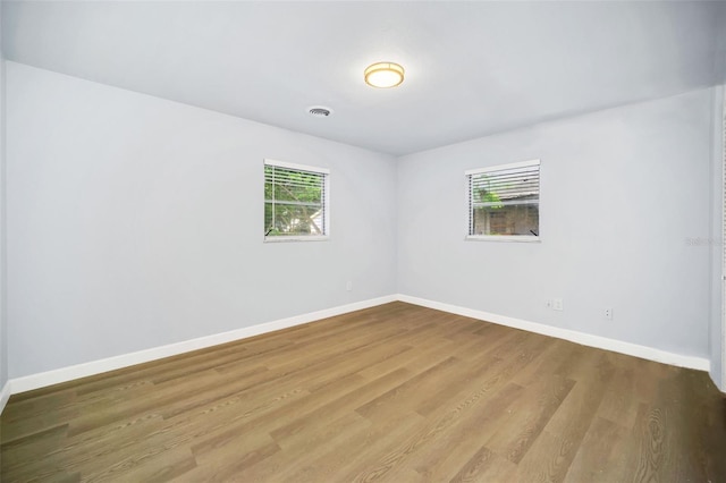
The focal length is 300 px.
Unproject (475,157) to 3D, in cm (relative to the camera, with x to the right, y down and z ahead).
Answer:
(159, -119, 427)

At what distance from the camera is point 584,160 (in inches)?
131

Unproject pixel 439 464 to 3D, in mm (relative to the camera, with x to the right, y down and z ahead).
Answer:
(404, 1175, 1596)

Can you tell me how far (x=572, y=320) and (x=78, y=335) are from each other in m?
4.85

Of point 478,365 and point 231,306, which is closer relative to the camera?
point 478,365

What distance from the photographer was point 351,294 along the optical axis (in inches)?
184

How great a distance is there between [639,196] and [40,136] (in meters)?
5.35

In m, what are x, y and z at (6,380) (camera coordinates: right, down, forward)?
(-2.64, 1.03, 2.24)

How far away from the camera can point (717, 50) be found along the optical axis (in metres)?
2.15

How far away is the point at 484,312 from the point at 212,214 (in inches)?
144

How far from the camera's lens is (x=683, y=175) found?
2787 millimetres

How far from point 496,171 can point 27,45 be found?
4620 mm

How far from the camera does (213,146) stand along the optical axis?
329 cm

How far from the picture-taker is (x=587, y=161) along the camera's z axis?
3309 mm

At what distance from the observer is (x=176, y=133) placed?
3045 millimetres

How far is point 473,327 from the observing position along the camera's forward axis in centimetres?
388

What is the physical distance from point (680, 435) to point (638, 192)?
221 cm

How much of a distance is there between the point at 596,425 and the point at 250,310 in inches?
129

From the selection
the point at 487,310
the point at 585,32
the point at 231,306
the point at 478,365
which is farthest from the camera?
the point at 487,310

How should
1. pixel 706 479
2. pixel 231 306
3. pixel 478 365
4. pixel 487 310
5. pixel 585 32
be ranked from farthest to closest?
pixel 487 310 → pixel 231 306 → pixel 478 365 → pixel 585 32 → pixel 706 479

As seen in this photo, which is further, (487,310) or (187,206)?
(487,310)

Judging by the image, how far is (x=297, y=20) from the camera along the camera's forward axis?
187cm

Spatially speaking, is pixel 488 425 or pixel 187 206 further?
pixel 187 206
